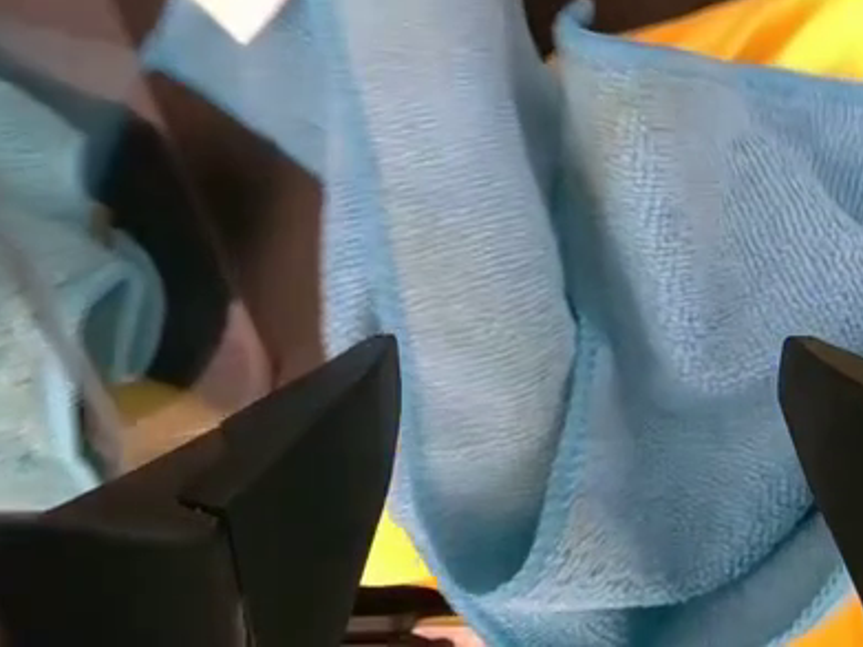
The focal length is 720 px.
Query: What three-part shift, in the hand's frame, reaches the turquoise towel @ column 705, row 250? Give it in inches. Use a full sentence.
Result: In the end effector's own frame, reaching the turquoise towel @ column 705, row 250 takes a move of 1 inch right, 0 inches up and 2 inches forward.
